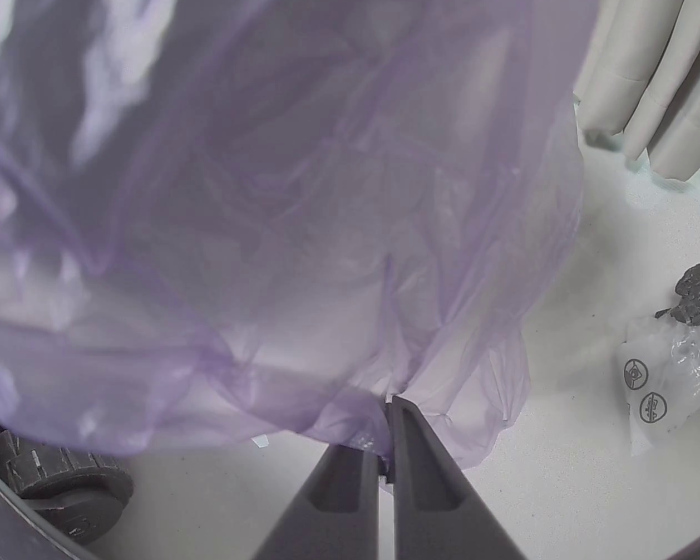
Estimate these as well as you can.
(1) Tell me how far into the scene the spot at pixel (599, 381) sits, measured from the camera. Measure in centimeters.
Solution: 17.9 centimeters
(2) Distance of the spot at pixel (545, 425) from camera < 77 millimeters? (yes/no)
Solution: no
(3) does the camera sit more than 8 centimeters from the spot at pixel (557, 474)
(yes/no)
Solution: yes
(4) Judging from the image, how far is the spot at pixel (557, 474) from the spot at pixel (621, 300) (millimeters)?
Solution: 164 millimeters
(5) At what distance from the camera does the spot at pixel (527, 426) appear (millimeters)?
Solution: 183 millimeters
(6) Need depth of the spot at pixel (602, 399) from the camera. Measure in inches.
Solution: 6.8 inches
